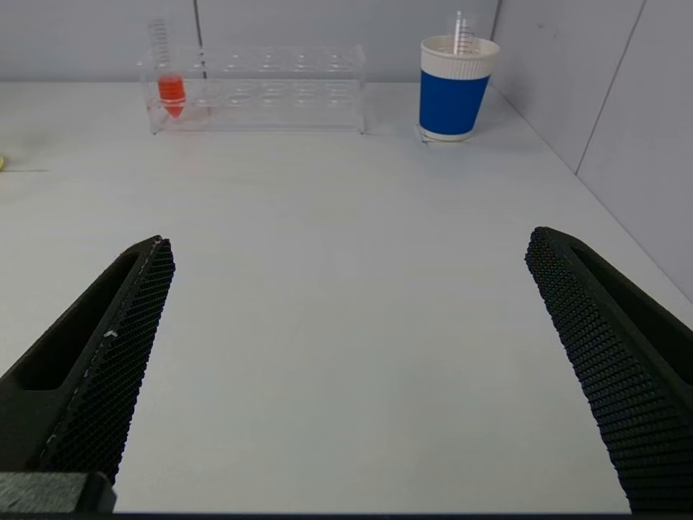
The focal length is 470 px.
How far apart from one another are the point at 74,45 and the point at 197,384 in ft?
1.946

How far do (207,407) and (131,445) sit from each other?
0.040 metres

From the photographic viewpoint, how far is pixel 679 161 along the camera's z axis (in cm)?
33.8

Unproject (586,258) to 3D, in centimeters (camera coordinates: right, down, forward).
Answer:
(5.4, 0.0, 11.1)

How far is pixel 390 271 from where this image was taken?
13.18 inches

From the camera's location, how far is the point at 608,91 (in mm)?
415

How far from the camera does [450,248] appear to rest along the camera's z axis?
36.0 cm

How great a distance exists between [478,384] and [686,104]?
244mm

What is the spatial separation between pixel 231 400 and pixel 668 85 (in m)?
0.364

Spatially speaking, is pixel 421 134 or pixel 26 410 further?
pixel 421 134

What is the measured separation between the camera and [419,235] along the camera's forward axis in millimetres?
372

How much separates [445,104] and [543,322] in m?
0.266

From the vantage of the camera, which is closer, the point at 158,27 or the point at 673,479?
the point at 673,479

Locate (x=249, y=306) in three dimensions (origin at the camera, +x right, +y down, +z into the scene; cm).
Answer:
(-6.3, 3.0, 30.0)

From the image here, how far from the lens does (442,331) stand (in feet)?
0.956

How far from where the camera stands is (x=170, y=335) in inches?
10.91

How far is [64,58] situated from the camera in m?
0.628

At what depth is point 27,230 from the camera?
0.354 m

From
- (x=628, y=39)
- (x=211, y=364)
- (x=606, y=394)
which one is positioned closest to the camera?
(x=606, y=394)

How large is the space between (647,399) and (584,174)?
1.377 feet

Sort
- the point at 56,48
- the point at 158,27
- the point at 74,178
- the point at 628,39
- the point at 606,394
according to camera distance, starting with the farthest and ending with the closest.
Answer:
the point at 56,48
the point at 158,27
the point at 74,178
the point at 628,39
the point at 606,394

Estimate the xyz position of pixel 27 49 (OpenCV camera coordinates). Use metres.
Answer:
(-0.439, -0.290, 0.617)
